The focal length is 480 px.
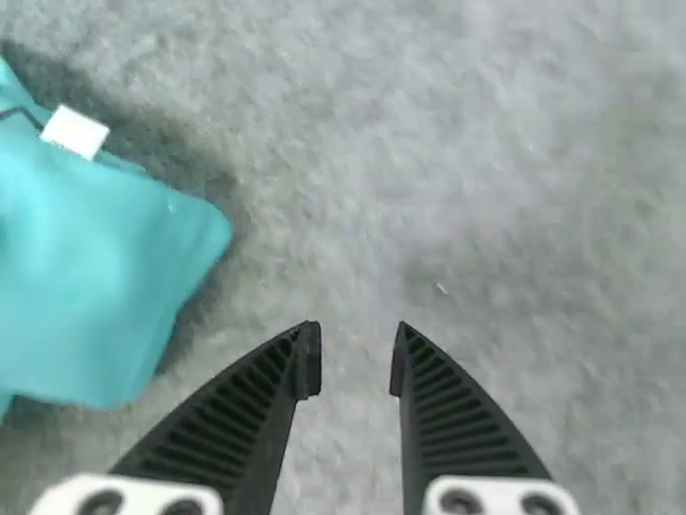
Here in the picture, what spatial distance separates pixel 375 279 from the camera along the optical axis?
18.4cm

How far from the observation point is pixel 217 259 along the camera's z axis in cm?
17.0

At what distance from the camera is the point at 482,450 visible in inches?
3.38

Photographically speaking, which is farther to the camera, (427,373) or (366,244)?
(366,244)

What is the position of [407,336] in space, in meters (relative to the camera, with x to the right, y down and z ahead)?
(0.014, 0.020, 0.126)

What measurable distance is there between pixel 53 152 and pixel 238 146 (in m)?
0.059

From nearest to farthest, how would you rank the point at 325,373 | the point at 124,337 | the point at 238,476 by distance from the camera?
the point at 238,476
the point at 124,337
the point at 325,373

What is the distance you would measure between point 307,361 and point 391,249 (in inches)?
2.85

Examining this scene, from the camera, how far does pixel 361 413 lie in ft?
0.644

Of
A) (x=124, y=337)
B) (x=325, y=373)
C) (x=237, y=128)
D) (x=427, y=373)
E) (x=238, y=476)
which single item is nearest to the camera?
(x=238, y=476)

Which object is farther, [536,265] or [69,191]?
[536,265]

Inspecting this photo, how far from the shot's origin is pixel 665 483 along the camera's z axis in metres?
0.213

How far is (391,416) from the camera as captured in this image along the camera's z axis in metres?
0.197

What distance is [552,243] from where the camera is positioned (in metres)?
0.185

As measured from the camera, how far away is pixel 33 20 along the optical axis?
158 mm

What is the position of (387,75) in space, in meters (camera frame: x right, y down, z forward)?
(0.012, -0.064, 0.169)

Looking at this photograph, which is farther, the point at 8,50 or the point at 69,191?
the point at 8,50

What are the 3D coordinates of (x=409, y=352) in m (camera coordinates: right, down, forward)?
(0.014, 0.023, 0.119)

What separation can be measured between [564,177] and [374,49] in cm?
8.3

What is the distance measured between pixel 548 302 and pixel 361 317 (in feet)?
0.242

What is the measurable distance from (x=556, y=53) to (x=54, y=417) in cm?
23.2

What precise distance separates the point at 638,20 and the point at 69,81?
198mm

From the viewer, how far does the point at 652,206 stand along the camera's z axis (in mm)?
185
